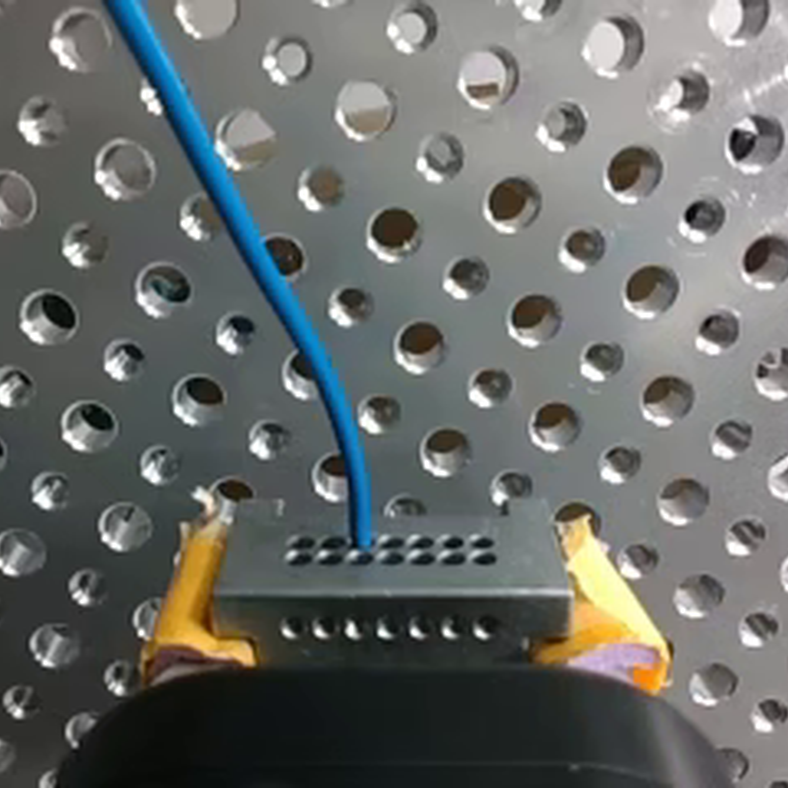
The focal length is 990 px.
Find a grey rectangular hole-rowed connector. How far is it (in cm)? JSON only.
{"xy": [444, 599], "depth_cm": 10.8}
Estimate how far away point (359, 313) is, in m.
0.173
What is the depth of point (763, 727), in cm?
19.9
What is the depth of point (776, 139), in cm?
16.4
